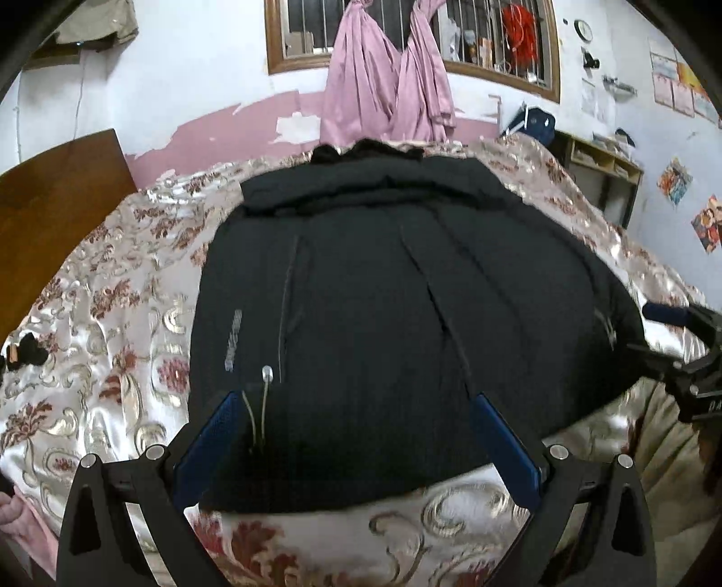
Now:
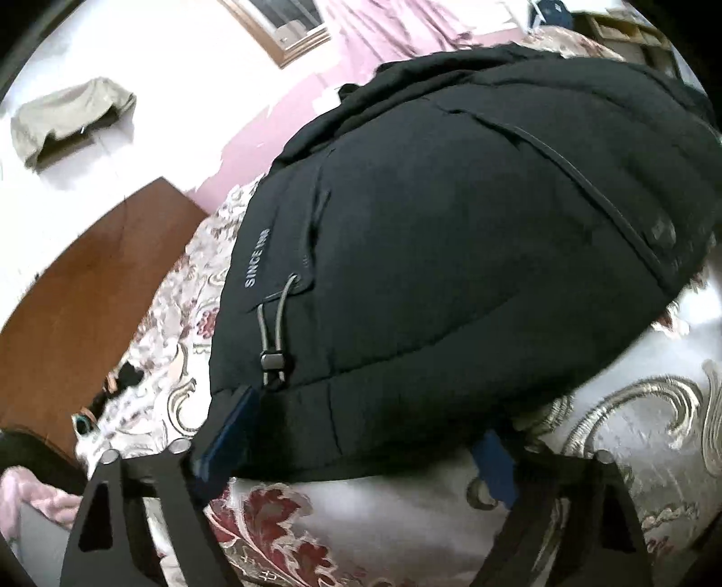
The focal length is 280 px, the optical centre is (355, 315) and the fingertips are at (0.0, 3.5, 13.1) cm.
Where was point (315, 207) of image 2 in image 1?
[288, 316]
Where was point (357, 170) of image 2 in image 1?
[328, 292]
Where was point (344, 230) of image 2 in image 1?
[313, 354]
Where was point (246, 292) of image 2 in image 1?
[225, 375]
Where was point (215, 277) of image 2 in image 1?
[169, 319]
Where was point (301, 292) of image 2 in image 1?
[275, 393]
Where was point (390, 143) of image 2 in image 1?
[361, 275]
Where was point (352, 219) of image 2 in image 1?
[319, 347]
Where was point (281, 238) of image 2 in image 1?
[254, 324]
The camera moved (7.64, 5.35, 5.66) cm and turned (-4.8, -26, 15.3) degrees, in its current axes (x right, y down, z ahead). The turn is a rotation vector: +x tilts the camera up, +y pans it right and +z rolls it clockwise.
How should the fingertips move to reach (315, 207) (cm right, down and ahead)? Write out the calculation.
Match in image 1: (288, 316)
Lens distortion: small
Without the rotation = (288, 316) rotated by (4.8, 26, -15.3) degrees = (415, 293)
Parallax in x = 415 - 315 = 100 px
Pixels from centre = 415 - 355 = 60 px
Depth = (focal length · move right - pixels from centre · move ahead) / parallax = (280 · 7.64 - 60 · 5.66) / 100 = (2139.2 - 339.6) / 100 = 1799.6 / 100 = 18.0 cm
Right of the camera ≈ -2.8 cm
Down from the camera ≈ -7.4 cm
From the fingertips = (right, down, depth) - fingertips = (-2.8, -7.4, 18.0) - (0.0, 3.5, 13.1) = (-2.8, -10.9, 4.9) cm
Between the fingers? no
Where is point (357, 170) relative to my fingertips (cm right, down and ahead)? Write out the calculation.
Match in image 1: (328, 292)
Lens distortion: large, but it mostly cancels out here
Without the rotation = (328, 292) rotated by (4.8, 26, -15.3) degrees = (449, 257)
Parallax in x = 449 - 357 = 92 px
Pixels from centre = 449 - 355 = 94 px
Depth = (focal length · move right - pixels from centre · move ahead) / parallax = (280 · 7.64 - 94 · 5.66) / 92 = (2139.2 - 532.04) / 92 = 1607.16 / 92 = 17.5 cm
Right of the camera ≈ 0.1 cm
Down from the camera ≈ -10.1 cm
From the fingertips = (right, down, depth) - fingertips = (0.1, -10.1, 17.5) - (0.0, 3.5, 13.1) = (0.1, -13.6, 4.4) cm
Between the fingers? no
